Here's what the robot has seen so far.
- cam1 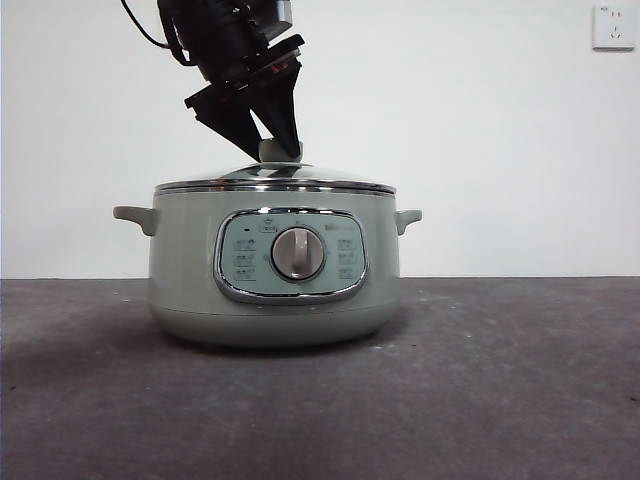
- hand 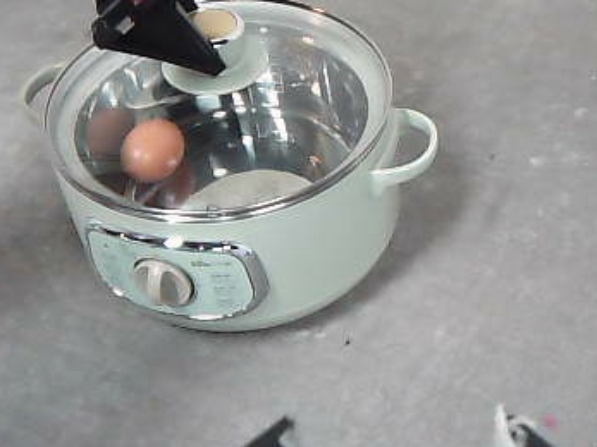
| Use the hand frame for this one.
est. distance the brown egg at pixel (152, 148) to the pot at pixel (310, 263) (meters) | 0.167 |
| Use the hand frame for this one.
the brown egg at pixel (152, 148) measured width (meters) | 0.046 |
